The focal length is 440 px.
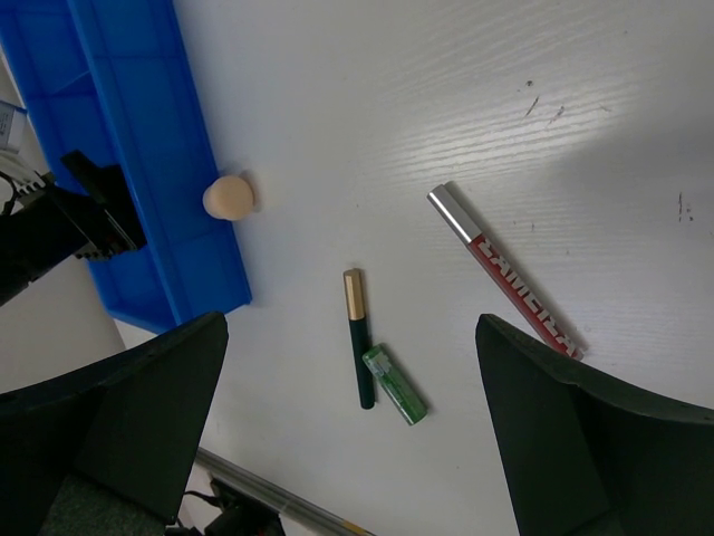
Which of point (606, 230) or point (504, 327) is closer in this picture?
point (504, 327)

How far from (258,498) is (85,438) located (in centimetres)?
63.5

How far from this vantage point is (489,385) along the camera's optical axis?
0.134m

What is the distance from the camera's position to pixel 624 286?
0.229 m

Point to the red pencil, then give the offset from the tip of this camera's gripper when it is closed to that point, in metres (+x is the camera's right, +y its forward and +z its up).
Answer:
(508, 285), offset (0.089, 0.109, 0.007)

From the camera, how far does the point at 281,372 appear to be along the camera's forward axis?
1.585 ft

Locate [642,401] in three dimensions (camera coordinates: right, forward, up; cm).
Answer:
(4.7, 7.4, -2.3)

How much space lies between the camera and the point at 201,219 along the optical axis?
417mm

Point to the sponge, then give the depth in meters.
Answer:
(229, 198), 0.387 meters

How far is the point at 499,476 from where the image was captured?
13.08 inches

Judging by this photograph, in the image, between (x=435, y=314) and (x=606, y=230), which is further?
(x=435, y=314)

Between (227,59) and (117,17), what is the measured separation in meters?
0.092

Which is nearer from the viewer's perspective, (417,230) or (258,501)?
(417,230)

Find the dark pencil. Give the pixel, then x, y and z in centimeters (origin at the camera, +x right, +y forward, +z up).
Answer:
(357, 341), at (-0.8, 36.4, -6.3)

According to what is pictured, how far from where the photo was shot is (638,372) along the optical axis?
0.785ft

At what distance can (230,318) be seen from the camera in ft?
1.689

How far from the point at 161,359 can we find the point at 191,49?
37.1 centimetres

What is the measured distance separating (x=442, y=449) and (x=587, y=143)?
262mm

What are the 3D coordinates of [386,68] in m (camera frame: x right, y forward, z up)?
(0.012, 0.272, 0.122)

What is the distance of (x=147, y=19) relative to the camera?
37.0 cm
